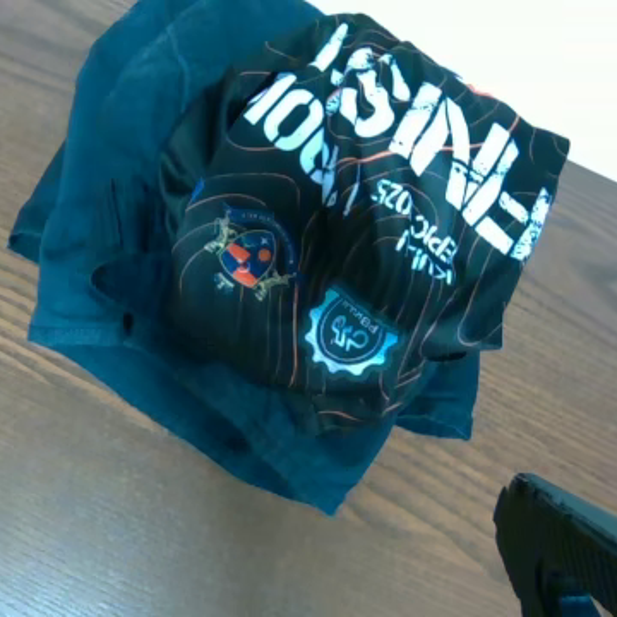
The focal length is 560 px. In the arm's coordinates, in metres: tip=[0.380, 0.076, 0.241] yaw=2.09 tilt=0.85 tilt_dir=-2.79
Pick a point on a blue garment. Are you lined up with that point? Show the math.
Blue garment: at (161, 53)
Spot straight below the gripper: (152, 522)
Offset right in the image ≈ -0.016 m
Offset up in the image ≈ 0.262 m
Image right, in the arm's axes = (cos(yaw), sin(yaw)) = (cos(2.09), sin(2.09)) = (-0.496, 0.868)
Image up, in the arm's axes = (-sin(yaw), cos(yaw)) = (-0.868, -0.496)
Move = offset right * image right + offset up * image up = -0.016 * (-0.496, 0.868) + 0.262 * (-0.868, -0.496) = (-0.219, -0.144) m
New position = tip + move = (0.380, 0.076) + (-0.219, -0.144) = (0.161, -0.068) m
Distance to move = sqrt((-0.219)^2 + (-0.144)^2) = 0.262 m
Lined up (within 0.02 m)? 0.262 >= 0.02, so no
